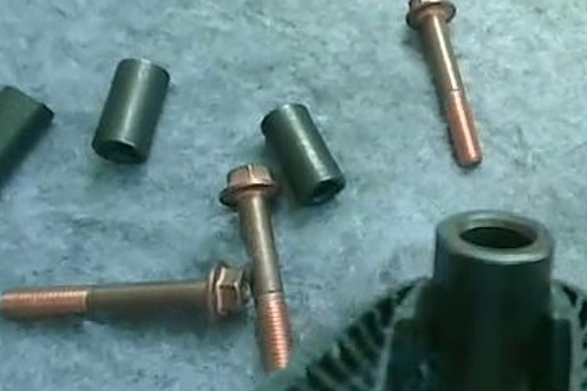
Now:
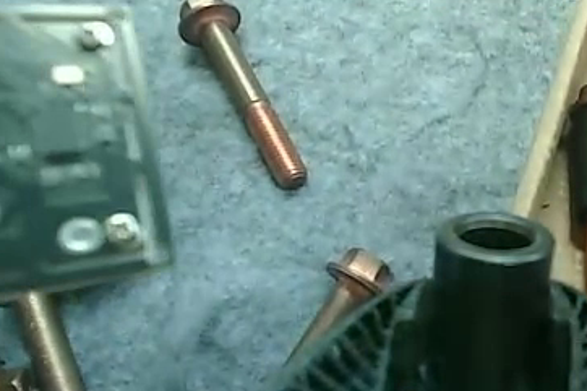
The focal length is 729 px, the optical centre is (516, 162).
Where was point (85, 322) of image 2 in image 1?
[294, 232]
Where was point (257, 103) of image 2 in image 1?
[455, 91]
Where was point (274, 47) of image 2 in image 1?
[474, 45]
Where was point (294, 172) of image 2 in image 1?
[473, 156]
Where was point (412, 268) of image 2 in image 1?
hidden
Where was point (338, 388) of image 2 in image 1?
on the gripper
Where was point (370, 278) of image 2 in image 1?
hidden
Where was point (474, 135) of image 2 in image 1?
out of view
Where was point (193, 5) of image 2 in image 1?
out of view
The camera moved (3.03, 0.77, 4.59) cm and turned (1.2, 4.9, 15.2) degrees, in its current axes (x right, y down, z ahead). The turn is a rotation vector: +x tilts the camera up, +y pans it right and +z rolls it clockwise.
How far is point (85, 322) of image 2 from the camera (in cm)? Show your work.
Same point in image 1: (294, 232)
Lens distortion: small
Without the rotation = (294, 232) rotated by (-1.2, -4.9, -15.2) degrees = (253, 316)
Disparity in x = 253 - 85 = 168 px
Pixels from centre = 253 - 516 = -263 px
Depth = (focal length * move right - pixels from centre * move ahead) / disparity = (729 * 3.03 - (-263) * 4.59) / 168 = (2208.87 - (-1207.17)) / 168 = 3416.04 / 168 = 20.3 cm
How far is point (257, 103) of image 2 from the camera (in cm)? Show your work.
Same point in image 1: (455, 91)
Lens distortion: small
Without the rotation = (455, 91) rotated by (-1.2, -4.9, -15.2) degrees = (378, 132)
Disparity in x = 378 - 257 = 121 px
Pixels from centre = 378 - 516 = -138 px
Depth = (focal length * move right - pixels from centre * move ahead) / disparity = (729 * 3.03 - (-138) * 4.59) / 121 = (2208.87 - (-633.42)) / 121 = 2842.29 / 121 = 23.5 cm
